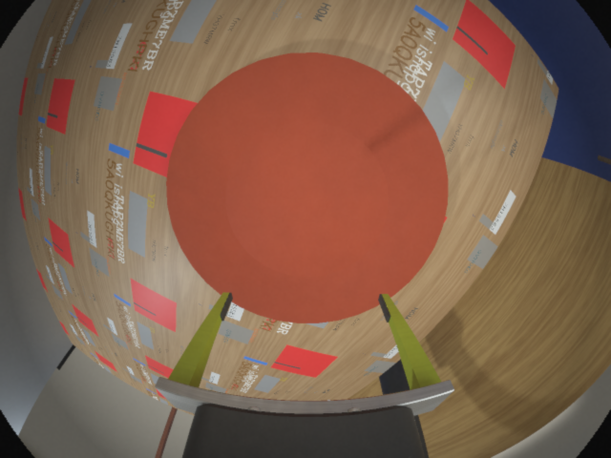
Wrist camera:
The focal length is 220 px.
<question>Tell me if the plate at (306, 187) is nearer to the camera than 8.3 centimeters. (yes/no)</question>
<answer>No</answer>
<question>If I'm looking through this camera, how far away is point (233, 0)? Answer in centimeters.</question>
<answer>11.2 centimeters</answer>
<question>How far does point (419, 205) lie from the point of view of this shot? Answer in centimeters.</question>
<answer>17.8 centimeters</answer>
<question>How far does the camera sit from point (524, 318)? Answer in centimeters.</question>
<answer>27.1 centimeters</answer>
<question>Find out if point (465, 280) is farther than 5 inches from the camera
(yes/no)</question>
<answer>Yes</answer>
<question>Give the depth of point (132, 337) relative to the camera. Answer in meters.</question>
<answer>0.306 meters</answer>
